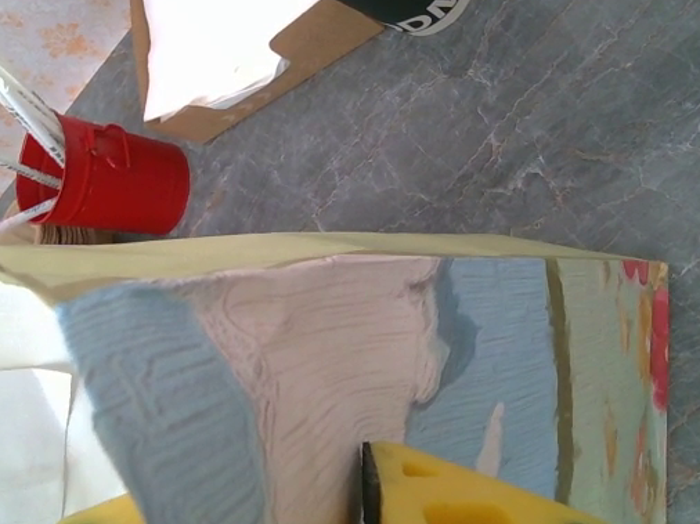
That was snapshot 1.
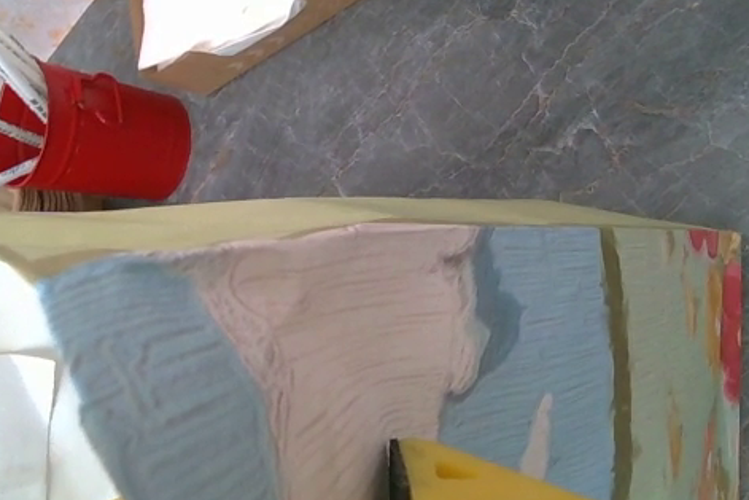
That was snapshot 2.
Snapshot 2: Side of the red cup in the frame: left.
